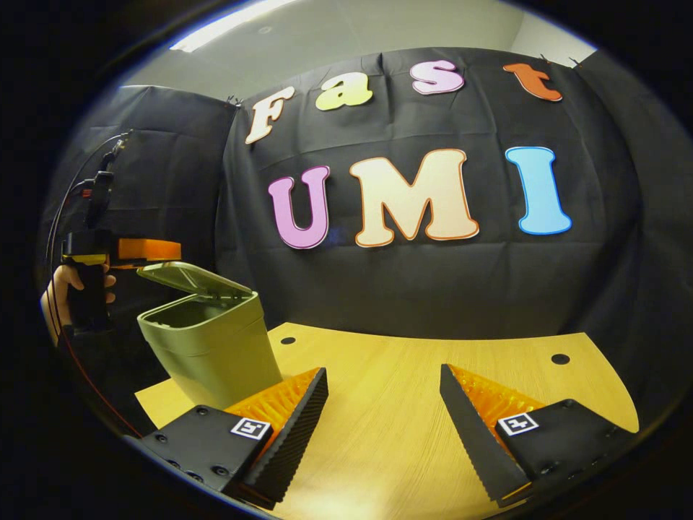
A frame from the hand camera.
By my estimate, pixel (203, 224) is 0.916m from the camera.
Pixel (273, 371) is at a depth of 0.424m.
In this image, the depth of pixel (271, 284) is roughly 0.957m.
In camera coordinates, pixel (278, 113) has a depth of 0.827m.
The distance between the lens and pixel (369, 193) is 0.713m.
From the lens, pixel (548, 128) is about 0.400m away.
